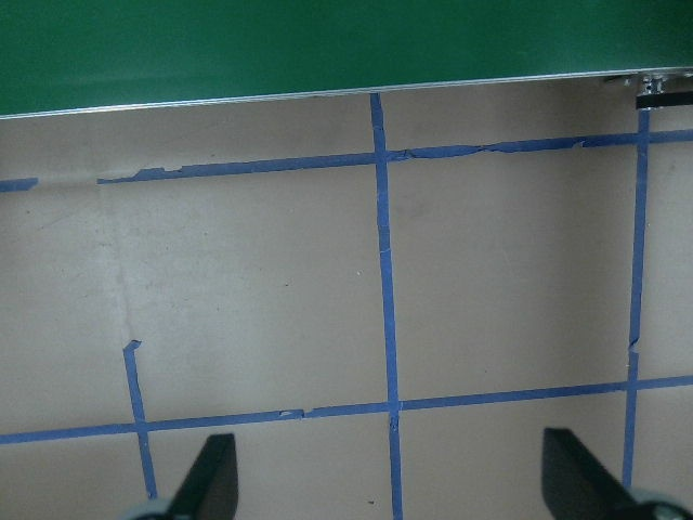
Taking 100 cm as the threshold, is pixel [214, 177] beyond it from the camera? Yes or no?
no
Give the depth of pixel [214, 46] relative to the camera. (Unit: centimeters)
35.9 cm
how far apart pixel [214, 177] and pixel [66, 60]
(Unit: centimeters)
14.0 cm
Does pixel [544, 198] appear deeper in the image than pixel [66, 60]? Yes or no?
yes
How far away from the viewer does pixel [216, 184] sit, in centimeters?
44.7 cm
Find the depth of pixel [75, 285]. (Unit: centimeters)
46.1 cm
